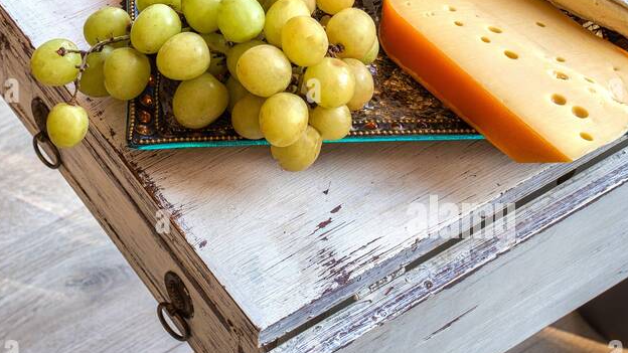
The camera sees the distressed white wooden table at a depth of 88.2 cm.
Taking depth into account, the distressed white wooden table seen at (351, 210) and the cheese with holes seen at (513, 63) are 11.3 cm apart.
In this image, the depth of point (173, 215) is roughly 87.6 cm.
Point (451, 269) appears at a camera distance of 88.0 cm.
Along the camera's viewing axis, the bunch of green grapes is 88.8 cm out.
